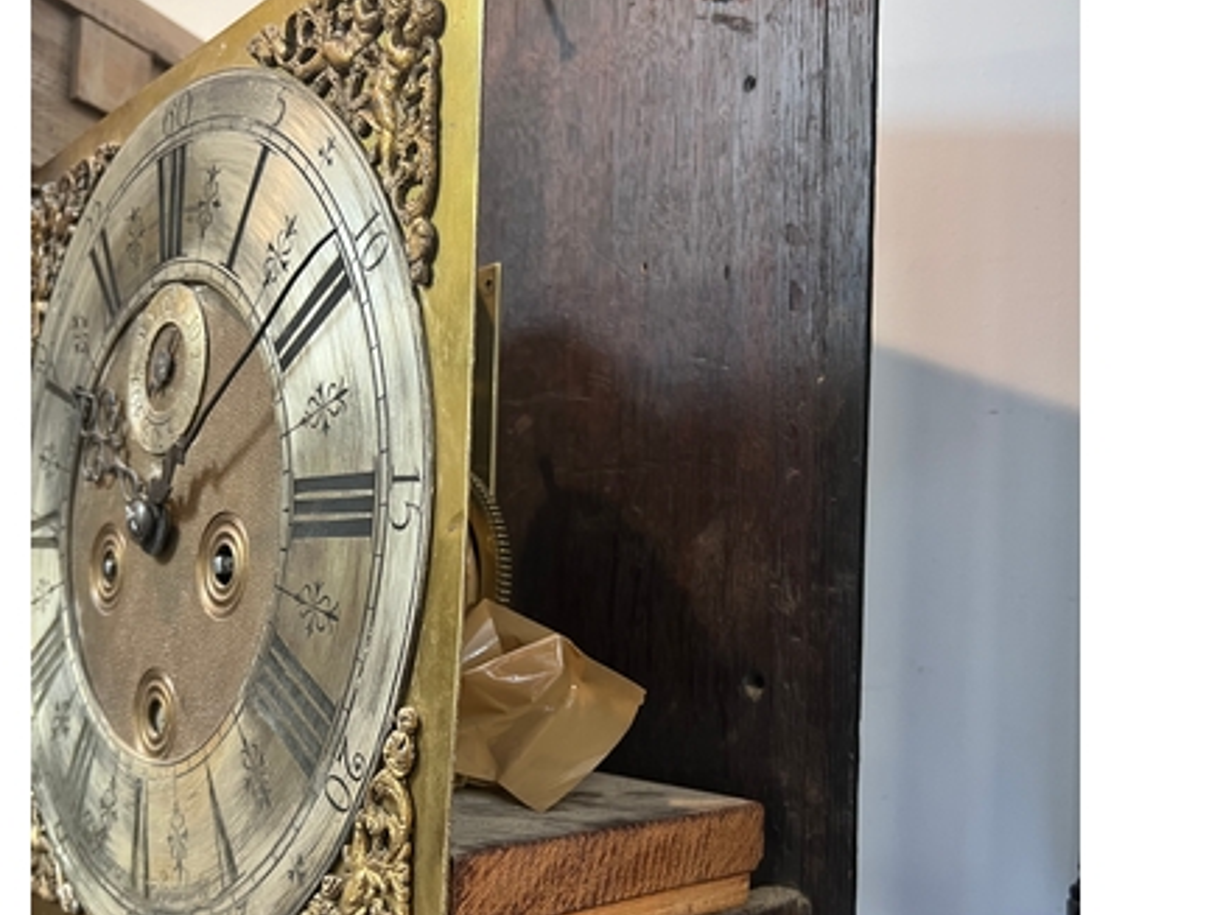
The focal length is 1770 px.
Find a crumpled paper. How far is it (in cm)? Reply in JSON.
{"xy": [535, 706], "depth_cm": 47.2}
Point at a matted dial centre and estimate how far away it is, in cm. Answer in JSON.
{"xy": [205, 552], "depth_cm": 50.1}
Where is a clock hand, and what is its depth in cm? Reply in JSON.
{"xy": [160, 488], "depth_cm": 51.2}
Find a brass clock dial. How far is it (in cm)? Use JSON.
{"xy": [242, 507], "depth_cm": 48.7}
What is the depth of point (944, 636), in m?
0.592
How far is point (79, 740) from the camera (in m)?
0.560
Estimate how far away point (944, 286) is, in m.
0.589
